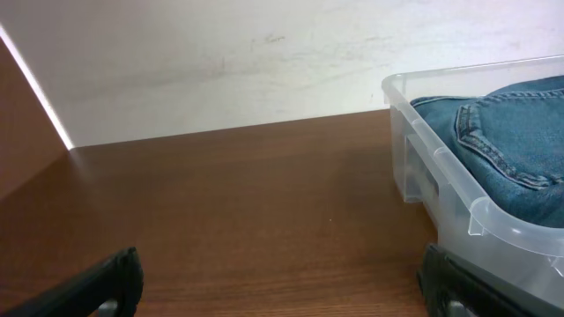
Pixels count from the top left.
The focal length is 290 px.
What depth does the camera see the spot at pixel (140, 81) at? That's 0.589m.
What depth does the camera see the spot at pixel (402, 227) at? That's 0.324m.
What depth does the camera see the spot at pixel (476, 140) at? That's 0.221m.
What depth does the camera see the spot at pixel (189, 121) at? That's 0.631m.
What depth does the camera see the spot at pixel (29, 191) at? That's 0.524m.
